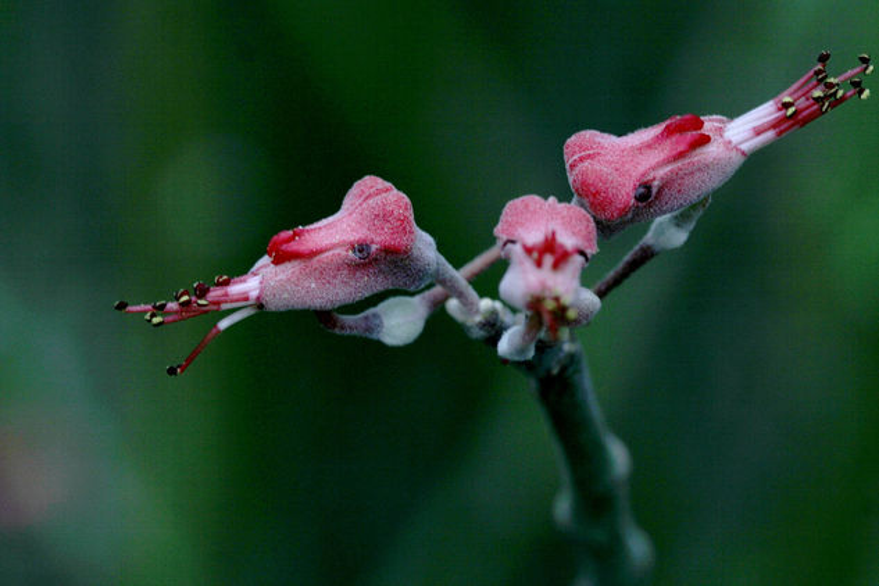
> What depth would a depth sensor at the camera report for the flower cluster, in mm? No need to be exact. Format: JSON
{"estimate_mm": 92}
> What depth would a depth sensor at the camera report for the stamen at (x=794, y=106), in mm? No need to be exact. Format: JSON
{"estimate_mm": 101}
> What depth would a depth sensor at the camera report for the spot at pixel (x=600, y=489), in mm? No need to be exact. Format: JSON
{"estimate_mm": 119}
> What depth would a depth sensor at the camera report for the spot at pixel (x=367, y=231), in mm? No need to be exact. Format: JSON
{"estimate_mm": 97}
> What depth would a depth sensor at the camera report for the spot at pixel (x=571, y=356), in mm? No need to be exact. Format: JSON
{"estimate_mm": 103}
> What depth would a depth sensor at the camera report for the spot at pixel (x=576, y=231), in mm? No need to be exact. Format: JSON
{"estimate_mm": 92}
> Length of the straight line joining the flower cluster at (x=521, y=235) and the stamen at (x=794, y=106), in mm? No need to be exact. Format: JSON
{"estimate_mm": 23}
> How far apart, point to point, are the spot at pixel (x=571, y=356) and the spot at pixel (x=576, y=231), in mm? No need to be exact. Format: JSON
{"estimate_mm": 14}
